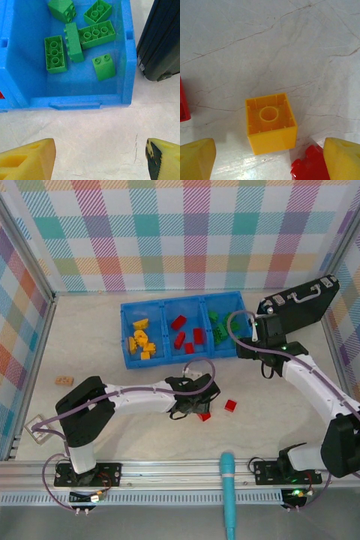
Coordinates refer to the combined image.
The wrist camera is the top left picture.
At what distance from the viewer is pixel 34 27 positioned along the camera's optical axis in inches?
9.29

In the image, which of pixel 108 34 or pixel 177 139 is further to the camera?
pixel 108 34

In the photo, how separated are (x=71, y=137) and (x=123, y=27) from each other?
7.20 inches

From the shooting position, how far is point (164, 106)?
0.792 ft

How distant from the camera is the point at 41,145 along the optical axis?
3.12 inches

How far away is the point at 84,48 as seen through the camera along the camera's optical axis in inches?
10.91

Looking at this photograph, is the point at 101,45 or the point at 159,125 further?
the point at 101,45

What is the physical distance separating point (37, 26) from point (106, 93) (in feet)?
0.529

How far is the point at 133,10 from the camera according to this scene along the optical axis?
11.77 inches

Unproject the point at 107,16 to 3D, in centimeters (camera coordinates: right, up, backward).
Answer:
(3.4, 14.4, -28.6)

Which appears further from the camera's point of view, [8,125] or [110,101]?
[8,125]

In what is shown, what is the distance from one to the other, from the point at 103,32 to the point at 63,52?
0.277 ft

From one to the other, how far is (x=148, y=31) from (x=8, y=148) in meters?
0.280

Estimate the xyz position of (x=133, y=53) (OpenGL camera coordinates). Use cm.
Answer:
(4.7, 3.9, -15.7)

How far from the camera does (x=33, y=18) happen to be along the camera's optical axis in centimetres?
23.3

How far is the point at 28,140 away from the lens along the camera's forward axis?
252 mm

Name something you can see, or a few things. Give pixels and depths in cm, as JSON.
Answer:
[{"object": "green container", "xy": [73, 101], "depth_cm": 21.1}]

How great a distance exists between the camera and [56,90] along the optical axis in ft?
0.879
